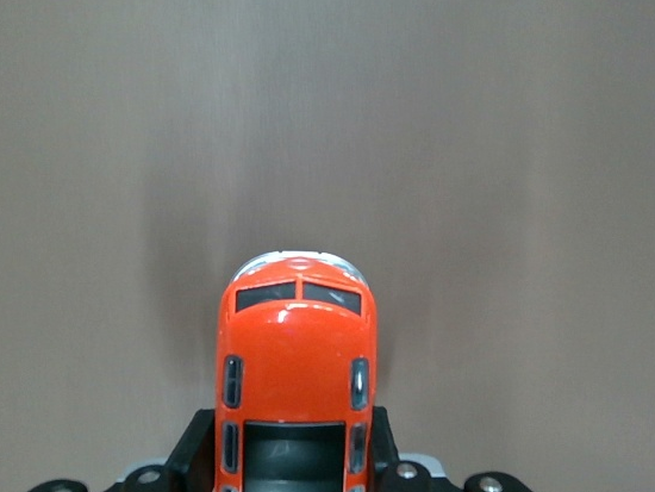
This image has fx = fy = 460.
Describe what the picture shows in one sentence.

A shiny orange-red toy vehicle sits between black gripper jaws at the bottom of the view, against a plain grey-brown surface.

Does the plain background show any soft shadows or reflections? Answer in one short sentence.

Yes, it shows soft, blurry dark patches and faint lighter streaks.

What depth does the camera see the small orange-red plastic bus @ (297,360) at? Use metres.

0.121 m.

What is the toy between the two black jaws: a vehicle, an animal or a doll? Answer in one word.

Vehicle

